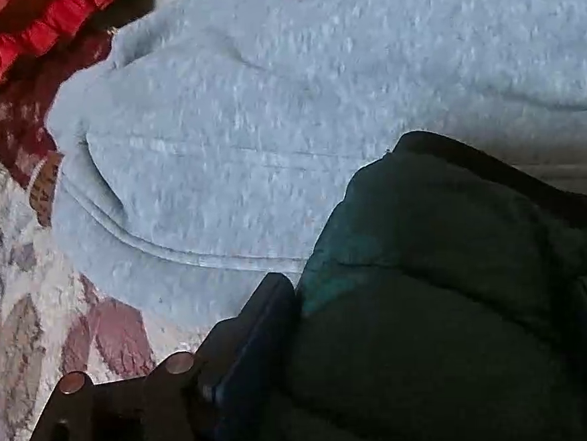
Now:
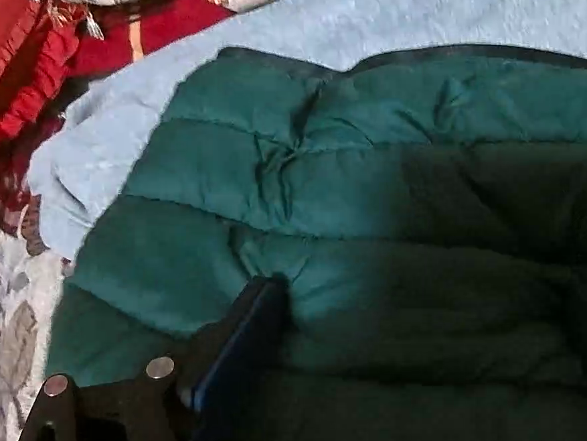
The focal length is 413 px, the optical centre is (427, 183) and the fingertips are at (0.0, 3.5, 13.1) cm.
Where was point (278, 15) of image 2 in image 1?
out of view
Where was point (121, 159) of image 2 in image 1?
[191, 145]
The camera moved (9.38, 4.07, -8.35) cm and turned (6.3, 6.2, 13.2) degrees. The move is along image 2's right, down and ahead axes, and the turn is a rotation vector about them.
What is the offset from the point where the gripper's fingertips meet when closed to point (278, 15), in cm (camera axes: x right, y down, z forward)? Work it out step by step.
Match in image 1: out of view, so can't triangulate
Depth by eye ≈ 26.3 cm
Right of the camera ≈ -10.6 cm
Down from the camera ≈ -11.9 cm
From the fingertips = (right, down, depth) - fingertips = (-10.6, -11.9, 26.3) - (0.0, 3.5, 13.1) = (-10.6, -15.4, 13.2) cm
Between the fingers? no
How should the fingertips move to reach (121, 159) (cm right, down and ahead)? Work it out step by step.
Match in image 1: (191, 145)
Lens distortion: too large to triangulate
Depth by eye ≈ 22.2 cm
Right of the camera ≈ -20.6 cm
Down from the camera ≈ -1.6 cm
From the fingertips = (right, down, depth) - fingertips = (-20.6, -1.6, 22.2) - (0.0, 3.5, 13.1) = (-20.6, -5.1, 9.1) cm
Between the fingers? no
